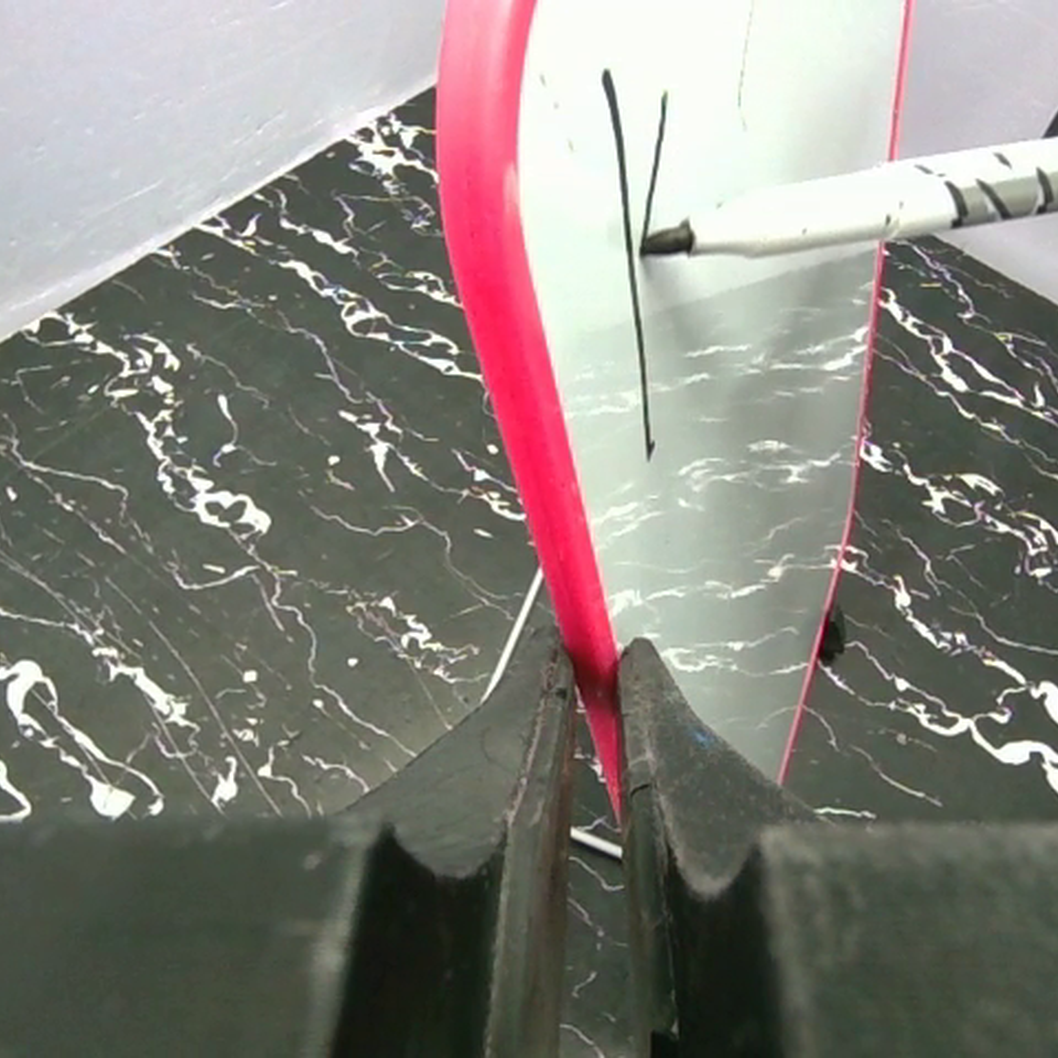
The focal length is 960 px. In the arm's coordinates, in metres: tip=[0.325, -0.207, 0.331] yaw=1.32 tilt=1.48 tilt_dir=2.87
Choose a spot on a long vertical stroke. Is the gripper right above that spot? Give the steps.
Long vertical stroke: pixel (631, 265)
Going straight down, the gripper lands at: (461, 990)
Error right in the picture ≈ -0.006 m (measured parallel to the ground, though from here the point appears right of the landing spot)
Error up in the picture ≈ 0.022 m
Picture right, in the arm's axes = (cos(yaw), sin(yaw)) = (cos(1.32), sin(1.32)) = (0.248, 0.969)
Picture up, in the arm's axes = (-sin(yaw), cos(yaw)) = (-0.969, 0.248)
Move = error right · picture right + error up · picture up = -0.006 · (0.248, 0.969) + 0.022 · (-0.969, 0.248) = (-0.023, 0.000) m
Target = tip + move = (0.325, -0.207) + (-0.023, 0.000) = (0.302, -0.207) m
Distance to move = √((-0.023)² + 0.000²) = 0.023 m
Lined up (within 0.02 m)? 0.023 ≥ 0.02, so no
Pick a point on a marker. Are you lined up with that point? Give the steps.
Marker: pixel (882, 197)
Going straight down, the gripper lands at: (461, 990)
Error right in the picture ≈ 0.026 m
Error up in the picture ≈ 0.036 m
Picture right, in the arm's axes = (cos(yaw), sin(yaw)) = (cos(1.32), sin(1.32)) = (0.248, 0.969)
Picture up, in the arm's axes = (-sin(yaw), cos(yaw)) = (-0.969, 0.248)
Move = error right · picture right + error up · picture up = 0.026 · (0.248, 0.969) + 0.036 · (-0.969, 0.248) = (-0.028, 0.034) m
Target = tip + move = (0.325, -0.207) + (-0.028, 0.034) = (0.297, -0.173) m
Distance to move = √((-0.028)² + 0.034²) = 0.044 m
Lined up (within 0.02 m)? 0.044 ≥ 0.02, so no
